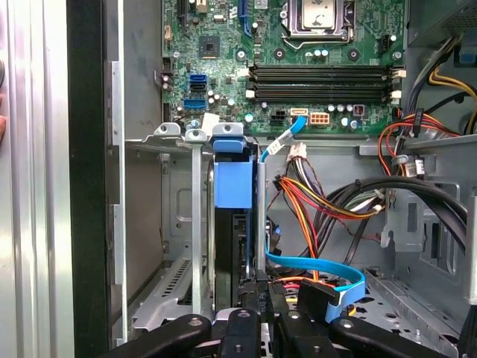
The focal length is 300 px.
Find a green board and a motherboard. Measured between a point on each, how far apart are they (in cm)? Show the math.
Green board: pixel (380, 18), depth ≈ 30.0 cm
Motherboard: pixel (258, 63), depth ≈ 30.5 cm
Difference in the image plane ≈ 13.3 cm
Depth difference = 30.5 - 30.0 = 0.5 cm
Distance = sqrt(difference in the image plane^2 + depth difference^2) = sqrt(13.3^2 + 0.5^2) = 13.3 cm
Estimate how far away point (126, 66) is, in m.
0.224
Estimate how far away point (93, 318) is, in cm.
15.8
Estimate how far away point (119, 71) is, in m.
0.159
